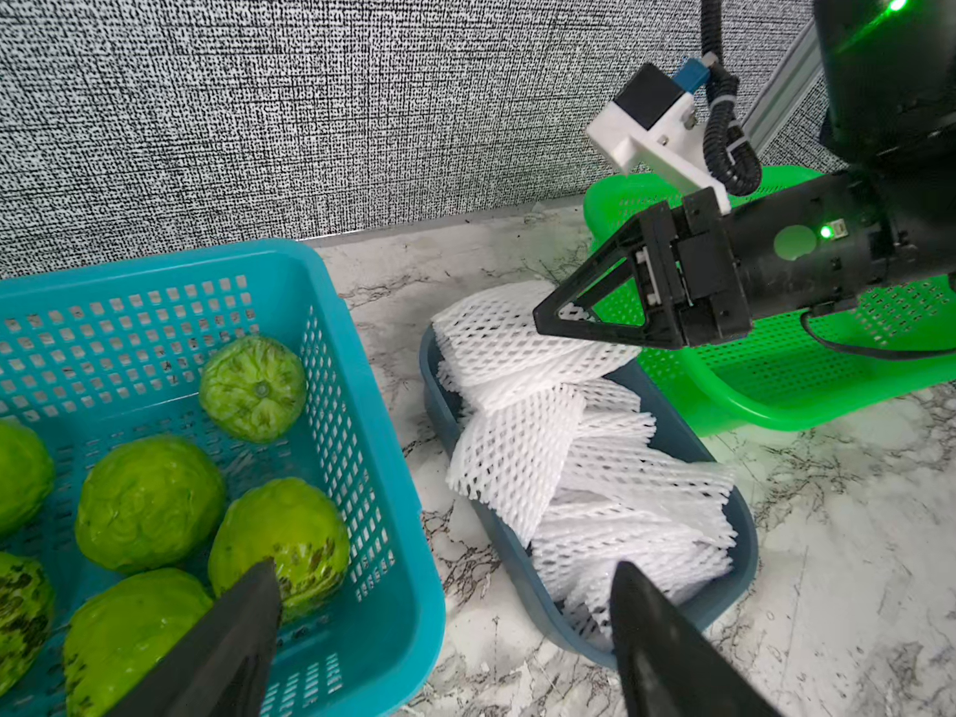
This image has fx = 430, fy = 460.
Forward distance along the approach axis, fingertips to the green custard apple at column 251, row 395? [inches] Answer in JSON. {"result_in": 6.8}
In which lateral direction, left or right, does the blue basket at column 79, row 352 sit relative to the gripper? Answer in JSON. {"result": "left"}
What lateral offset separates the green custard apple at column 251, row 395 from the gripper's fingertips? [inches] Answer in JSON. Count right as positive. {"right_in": -4.7}
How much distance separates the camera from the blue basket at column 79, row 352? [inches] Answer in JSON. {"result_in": 10.9}
